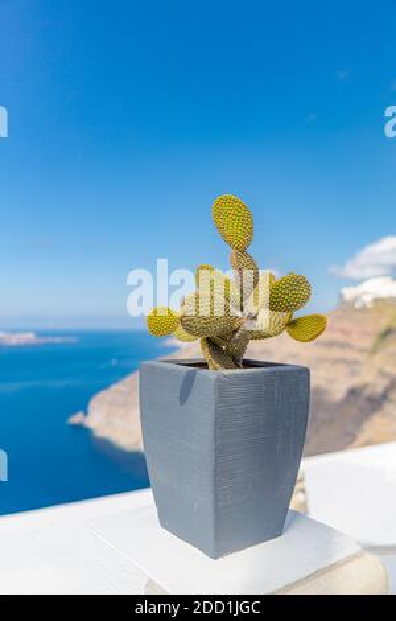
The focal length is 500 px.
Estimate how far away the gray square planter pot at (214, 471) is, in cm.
70.0
